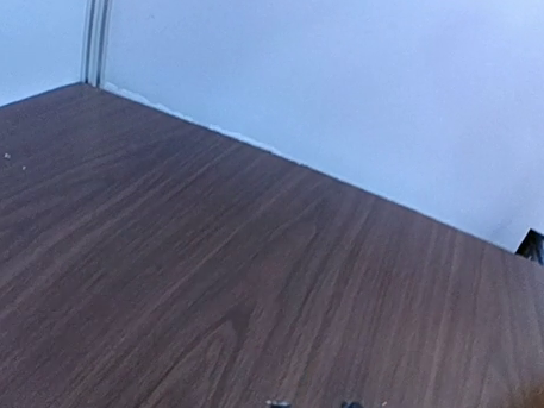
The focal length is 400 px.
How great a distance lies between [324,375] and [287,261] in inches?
4.20

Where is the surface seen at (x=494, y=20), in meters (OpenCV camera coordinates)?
(0.243, -0.208, 0.367)

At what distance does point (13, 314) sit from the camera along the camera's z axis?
21.0 cm

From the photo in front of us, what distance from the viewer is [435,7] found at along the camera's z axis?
38.9 centimetres

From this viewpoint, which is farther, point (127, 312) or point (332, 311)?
point (332, 311)

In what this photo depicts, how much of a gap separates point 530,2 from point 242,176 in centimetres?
37.6

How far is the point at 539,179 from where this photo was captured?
16.36 inches

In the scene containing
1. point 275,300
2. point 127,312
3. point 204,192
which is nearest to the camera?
point 127,312

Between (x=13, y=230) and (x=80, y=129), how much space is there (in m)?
0.194

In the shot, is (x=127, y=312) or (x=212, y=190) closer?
(x=127, y=312)

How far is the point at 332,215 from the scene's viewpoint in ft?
1.266

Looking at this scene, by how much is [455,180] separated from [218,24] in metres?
0.370

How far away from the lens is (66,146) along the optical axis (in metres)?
0.392

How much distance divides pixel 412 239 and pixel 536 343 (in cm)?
15.9

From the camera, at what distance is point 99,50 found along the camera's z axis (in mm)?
581

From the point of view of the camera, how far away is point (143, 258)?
282 mm

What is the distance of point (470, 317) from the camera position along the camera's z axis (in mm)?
296

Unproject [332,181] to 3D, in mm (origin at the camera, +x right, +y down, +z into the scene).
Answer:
(68, -26, 448)

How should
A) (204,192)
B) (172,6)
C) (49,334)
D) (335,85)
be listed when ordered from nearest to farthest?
(49,334)
(204,192)
(335,85)
(172,6)

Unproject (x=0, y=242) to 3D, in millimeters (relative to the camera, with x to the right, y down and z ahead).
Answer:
(-206, 27, 256)

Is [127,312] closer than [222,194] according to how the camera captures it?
Yes

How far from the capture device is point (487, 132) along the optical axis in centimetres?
42.1
